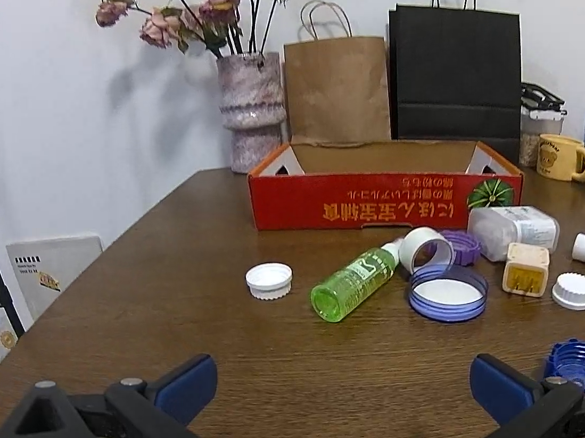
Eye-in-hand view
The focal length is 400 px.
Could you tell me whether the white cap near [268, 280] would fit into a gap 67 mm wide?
yes
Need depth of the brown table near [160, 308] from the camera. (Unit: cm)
roughly 33.4 cm
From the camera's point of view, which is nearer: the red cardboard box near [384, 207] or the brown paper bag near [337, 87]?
the red cardboard box
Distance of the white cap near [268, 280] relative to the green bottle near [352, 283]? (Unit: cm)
roughly 7.9 cm
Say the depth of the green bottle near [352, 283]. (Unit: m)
roughly 0.307 m
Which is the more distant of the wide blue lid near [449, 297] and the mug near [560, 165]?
the mug
